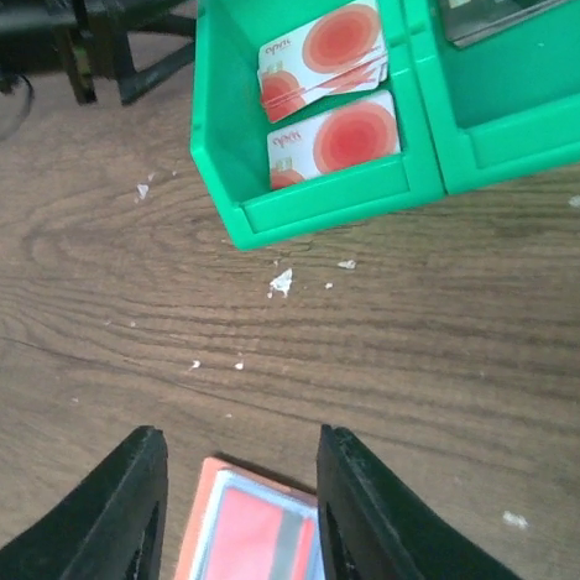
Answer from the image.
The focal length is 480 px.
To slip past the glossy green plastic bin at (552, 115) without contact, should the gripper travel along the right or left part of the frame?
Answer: Left.
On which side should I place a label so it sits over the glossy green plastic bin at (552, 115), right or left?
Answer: Right.
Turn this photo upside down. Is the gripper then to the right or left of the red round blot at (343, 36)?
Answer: Right.
